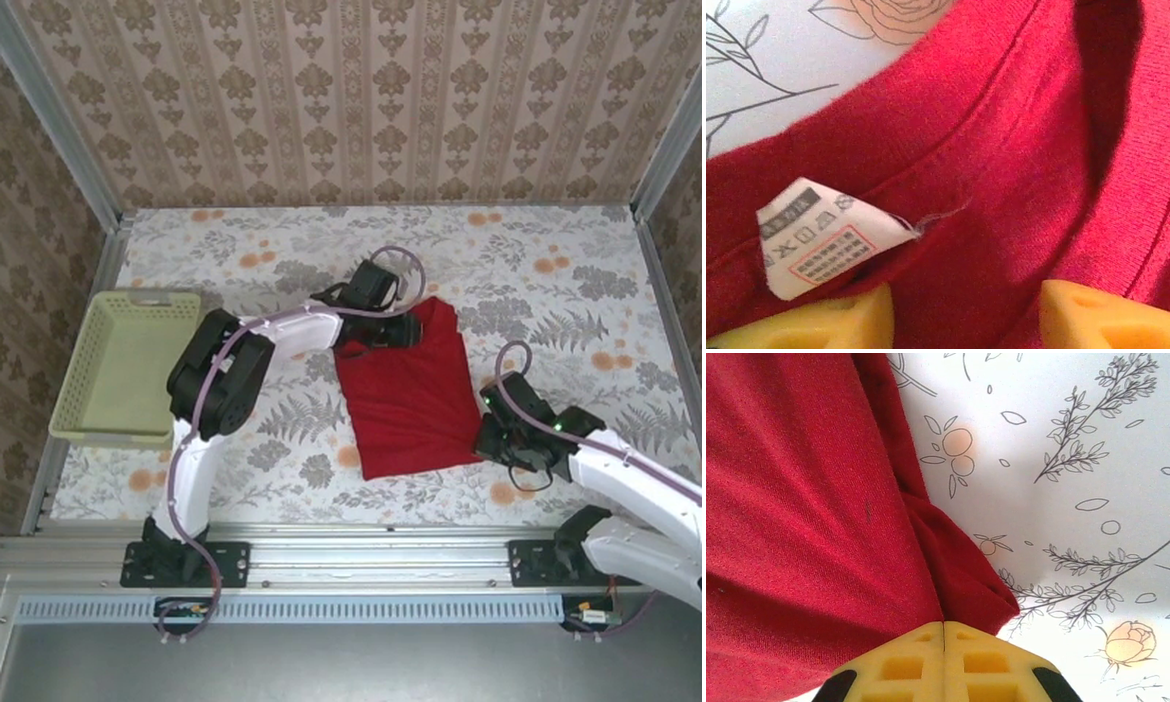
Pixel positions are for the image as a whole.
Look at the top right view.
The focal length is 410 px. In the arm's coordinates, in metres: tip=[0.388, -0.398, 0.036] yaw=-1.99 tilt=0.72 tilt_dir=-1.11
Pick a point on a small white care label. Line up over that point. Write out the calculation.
Small white care label: pixel (822, 238)
Going straight down, the gripper lands at: (961, 297)
Error right in the picture: about -0.032 m
Error up in the picture: about 0.016 m
Picture right, in the arm's axes = (cos(yaw), sin(yaw)) = (cos(-1.99), sin(-1.99)) = (-0.407, -0.913)
Picture up, in the arm's axes = (-sin(yaw), cos(yaw)) = (0.913, -0.407)
Move = error right * picture right + error up * picture up = -0.032 * (-0.407, -0.913) + 0.016 * (0.913, -0.407) = (0.028, 0.023) m
Target = tip + move = (0.388, -0.398) + (0.028, 0.023) = (0.416, -0.375) m
Distance to move = sqrt(0.028^2 + 0.023^2) = 0.036 m
Already lined up (within 0.02 m)? 0.036 >= 0.02, so no
